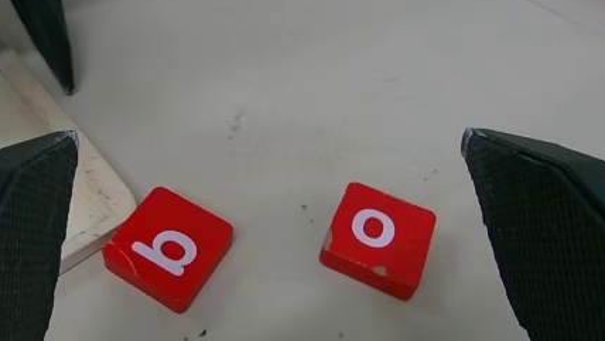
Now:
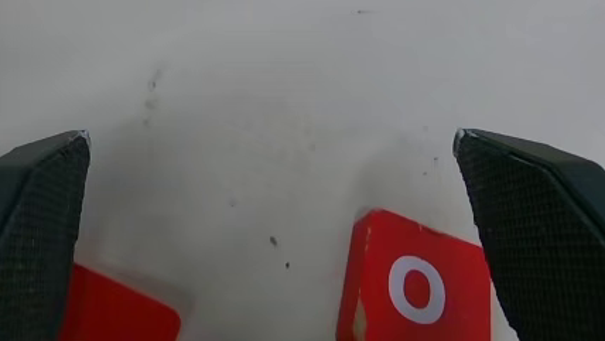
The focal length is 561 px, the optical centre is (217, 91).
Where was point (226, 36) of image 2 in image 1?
[285, 96]
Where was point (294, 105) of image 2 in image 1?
[323, 135]
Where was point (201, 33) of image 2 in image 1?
[269, 94]
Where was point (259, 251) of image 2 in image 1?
[285, 209]
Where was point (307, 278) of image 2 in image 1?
[314, 226]
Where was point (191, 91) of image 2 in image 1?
[257, 125]
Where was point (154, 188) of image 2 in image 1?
[227, 172]
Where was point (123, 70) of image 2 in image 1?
[218, 113]
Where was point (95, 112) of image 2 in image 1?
[199, 133]
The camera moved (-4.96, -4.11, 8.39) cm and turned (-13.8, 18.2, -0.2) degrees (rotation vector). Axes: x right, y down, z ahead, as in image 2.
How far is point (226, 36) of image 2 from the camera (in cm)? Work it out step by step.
Match in image 1: (285, 96)
Lens distortion: small
Without the rotation = (285, 96) rotated by (13.8, -18.2, 0.2) degrees = (104, -44)
Shift in x = 104 − 226 = -122 px
Pixels from centre = 104 − 217 = -113 px
Depth = (focal length × move right − pixels from centre × move ahead) ÷ shift = (561 × (-4.96) − (-113) × 8.39) ÷ (-122) = (-2782.56 − (-948.07)) ÷ (-122) = -1834.49 ÷ (-122) = 15.0 cm
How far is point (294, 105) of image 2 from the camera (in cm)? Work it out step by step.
Match in image 1: (323, 135)
Lens distortion: small
Without the rotation = (323, 135) rotated by (13.8, -18.2, 0.2) degrees = (143, -2)
Shift in x = 143 − 294 = -151 px
Pixels from centre = 143 − 217 = -74 px
Depth = (focal length × move right − pixels from centre × move ahead) ÷ shift = (561 × (-4.96) − (-74) × 8.39) ÷ (-151) = (-2782.56 − (-620.86)) ÷ (-151) = -2161.7 ÷ (-151) = 14.3 cm
